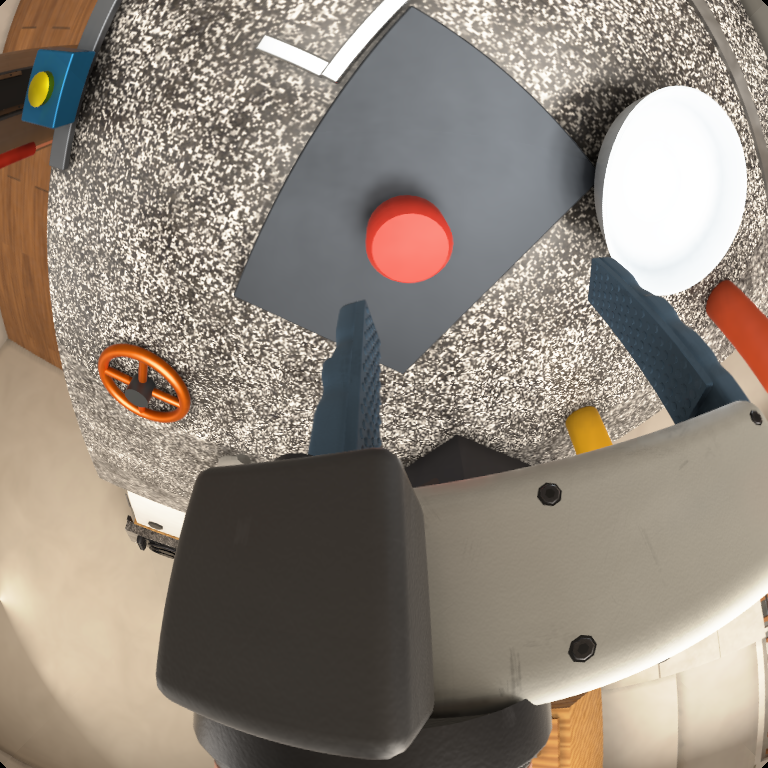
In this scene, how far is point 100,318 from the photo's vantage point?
266 mm

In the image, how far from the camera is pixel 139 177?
0.170m

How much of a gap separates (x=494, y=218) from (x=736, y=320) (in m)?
0.323

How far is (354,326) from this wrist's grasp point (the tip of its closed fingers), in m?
0.022

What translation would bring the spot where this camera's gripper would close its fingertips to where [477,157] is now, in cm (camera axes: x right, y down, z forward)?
(6.6, -12.3, 3.9)

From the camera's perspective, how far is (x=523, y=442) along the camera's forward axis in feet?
1.512

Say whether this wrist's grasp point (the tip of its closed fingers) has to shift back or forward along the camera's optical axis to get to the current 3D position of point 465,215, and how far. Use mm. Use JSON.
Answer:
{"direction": "forward", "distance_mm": 71}

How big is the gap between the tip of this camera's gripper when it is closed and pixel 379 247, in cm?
7.8

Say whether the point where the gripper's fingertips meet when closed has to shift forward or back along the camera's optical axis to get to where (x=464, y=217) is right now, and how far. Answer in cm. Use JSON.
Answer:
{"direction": "forward", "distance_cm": 7.3}

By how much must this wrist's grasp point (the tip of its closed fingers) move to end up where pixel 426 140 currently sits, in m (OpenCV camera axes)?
(0.031, -0.129, 0.032)

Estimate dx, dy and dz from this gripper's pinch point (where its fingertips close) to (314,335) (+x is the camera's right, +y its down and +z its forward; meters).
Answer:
(-0.063, -0.019, 0.170)

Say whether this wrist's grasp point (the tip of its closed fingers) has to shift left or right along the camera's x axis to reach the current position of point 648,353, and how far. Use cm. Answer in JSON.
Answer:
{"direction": "right", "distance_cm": 9.4}

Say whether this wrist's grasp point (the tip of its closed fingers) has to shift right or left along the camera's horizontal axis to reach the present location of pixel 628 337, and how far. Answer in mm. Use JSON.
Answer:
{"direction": "right", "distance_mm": 95}

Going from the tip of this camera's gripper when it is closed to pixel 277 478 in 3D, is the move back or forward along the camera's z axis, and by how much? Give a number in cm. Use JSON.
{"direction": "back", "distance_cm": 9.7}

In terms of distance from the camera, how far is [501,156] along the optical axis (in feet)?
0.560

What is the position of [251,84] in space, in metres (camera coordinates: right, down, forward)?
(-0.088, -0.198, 0.137)

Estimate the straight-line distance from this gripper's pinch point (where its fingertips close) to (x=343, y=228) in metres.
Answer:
0.118

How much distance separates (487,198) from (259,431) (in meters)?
0.389

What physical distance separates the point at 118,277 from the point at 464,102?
33.3cm

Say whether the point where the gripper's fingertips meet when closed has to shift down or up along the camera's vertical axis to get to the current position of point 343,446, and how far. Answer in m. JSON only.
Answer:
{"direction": "down", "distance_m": 0.042}
